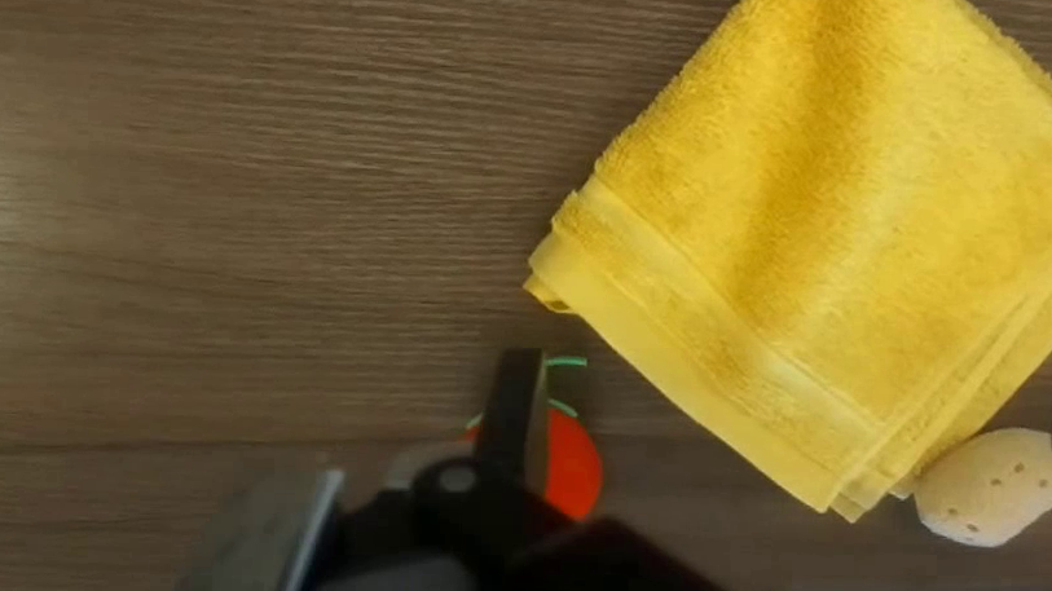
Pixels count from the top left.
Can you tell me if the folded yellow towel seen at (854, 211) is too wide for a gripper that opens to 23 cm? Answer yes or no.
No.
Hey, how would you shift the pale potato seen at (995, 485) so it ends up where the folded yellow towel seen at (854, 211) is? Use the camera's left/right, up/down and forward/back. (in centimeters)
Left 6.2 cm; up 10.5 cm; back 3.4 cm.
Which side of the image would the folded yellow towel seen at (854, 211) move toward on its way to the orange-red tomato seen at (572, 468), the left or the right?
Left.
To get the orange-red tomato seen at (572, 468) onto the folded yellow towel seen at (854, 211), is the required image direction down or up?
Up.
